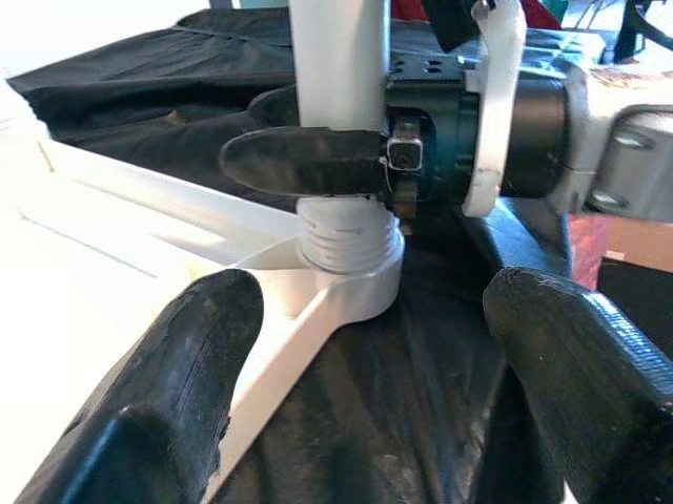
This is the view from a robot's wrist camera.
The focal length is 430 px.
**Question:** Report the depth value at point (620, 475).
**Answer:** 6.1 centimeters

**Question:** Depth of point (498, 42) from the viewer?
**Answer:** 13.1 centimeters

**Question:** Point (445, 184) or point (18, 144): which one is nearer the camera?
**Answer:** Point (445, 184)

**Question:** Which object has the greater depth, point (147, 345) or point (511, 89)?
**Answer:** Point (511, 89)

**Question:** Point (18, 144) and point (147, 345): distance?
**Answer:** 35.6 centimeters

